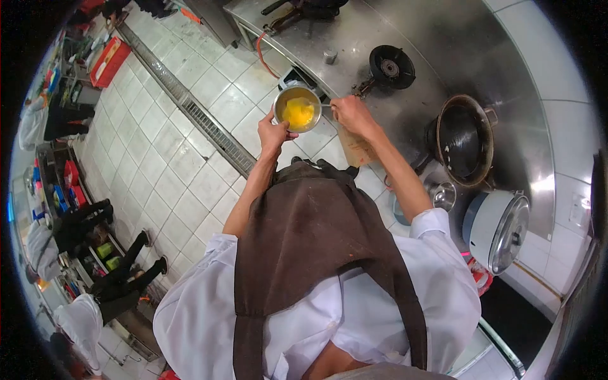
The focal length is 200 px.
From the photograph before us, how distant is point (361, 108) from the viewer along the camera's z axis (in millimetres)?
393

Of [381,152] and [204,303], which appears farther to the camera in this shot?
[381,152]

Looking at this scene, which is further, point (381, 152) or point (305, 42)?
point (305, 42)

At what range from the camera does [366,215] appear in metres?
0.33

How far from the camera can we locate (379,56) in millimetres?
652

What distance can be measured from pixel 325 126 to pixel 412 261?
4.366 ft

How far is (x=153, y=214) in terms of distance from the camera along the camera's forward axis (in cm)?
149.8

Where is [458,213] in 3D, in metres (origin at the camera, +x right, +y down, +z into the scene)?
(0.921, 0.100, 0.934)

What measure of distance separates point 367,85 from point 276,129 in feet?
1.77

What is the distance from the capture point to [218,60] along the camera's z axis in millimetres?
1197

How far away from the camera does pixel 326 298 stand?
179 millimetres

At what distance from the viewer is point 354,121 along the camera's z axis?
0.40m

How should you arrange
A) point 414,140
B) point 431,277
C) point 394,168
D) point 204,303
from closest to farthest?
1. point 204,303
2. point 431,277
3. point 394,168
4. point 414,140

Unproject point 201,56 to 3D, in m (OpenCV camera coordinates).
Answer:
(-0.925, -1.224, 1.167)

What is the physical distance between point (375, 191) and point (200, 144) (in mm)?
1488

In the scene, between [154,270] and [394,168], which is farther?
[154,270]

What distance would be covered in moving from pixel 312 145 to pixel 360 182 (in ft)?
1.57

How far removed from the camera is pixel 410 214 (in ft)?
1.35

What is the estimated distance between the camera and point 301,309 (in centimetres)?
17.0

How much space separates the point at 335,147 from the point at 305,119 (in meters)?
0.97

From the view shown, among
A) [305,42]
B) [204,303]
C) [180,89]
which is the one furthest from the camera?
[180,89]

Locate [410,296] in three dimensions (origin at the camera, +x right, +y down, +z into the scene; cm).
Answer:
(11.4, 11.1, 17.6)

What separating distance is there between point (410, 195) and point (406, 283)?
0.26 m
